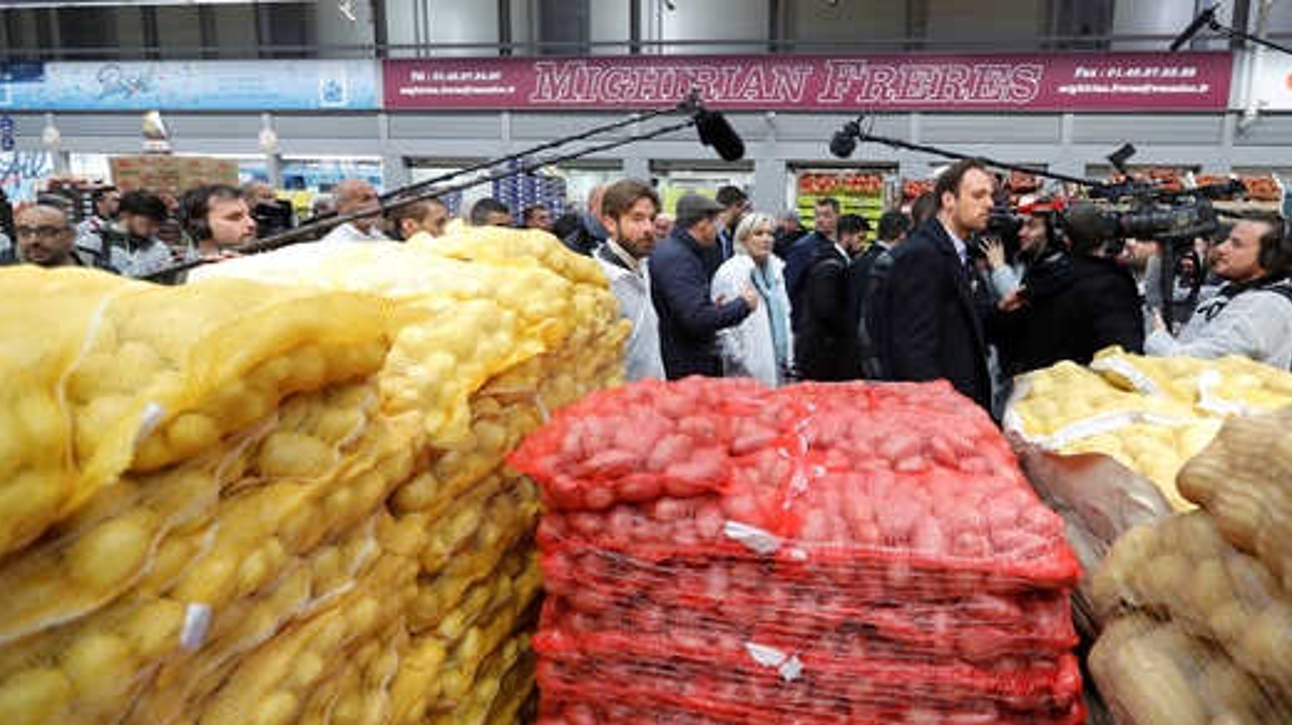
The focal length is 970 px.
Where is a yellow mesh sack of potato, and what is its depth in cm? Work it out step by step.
Position in the image: (214, 366)
Opposite edges: (73, 413), (416, 309)
Apparent size = sqrt((416 - 73)^2 + (413 - 309)^2) = 358 px
Real size: about 50.6 cm
Distance from the camera = focal length * real size / apparent size = 970 * 50.6 / 358 = 137.1 cm
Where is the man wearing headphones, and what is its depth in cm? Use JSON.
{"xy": [1238, 301], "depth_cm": 327.8}
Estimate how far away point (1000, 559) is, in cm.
173.5
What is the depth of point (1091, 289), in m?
3.580
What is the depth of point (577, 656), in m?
1.894
